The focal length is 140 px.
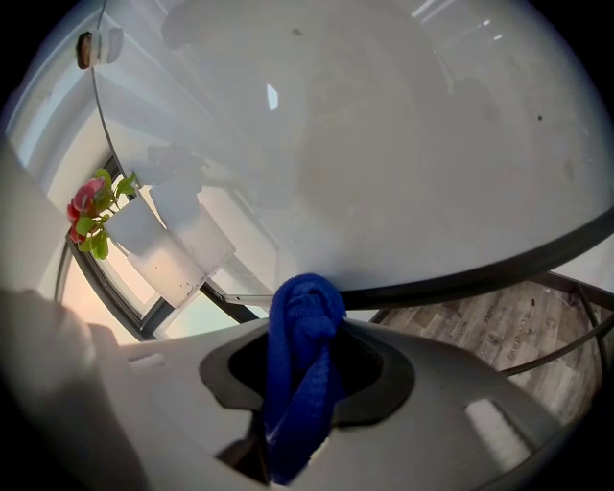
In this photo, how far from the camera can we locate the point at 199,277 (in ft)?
0.577

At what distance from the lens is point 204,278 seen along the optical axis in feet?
0.598

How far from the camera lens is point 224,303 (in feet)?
0.880

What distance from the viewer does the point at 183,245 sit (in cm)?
16.7

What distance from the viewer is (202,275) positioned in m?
0.182

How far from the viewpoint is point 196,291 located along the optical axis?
0.547ft

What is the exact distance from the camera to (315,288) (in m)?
0.096
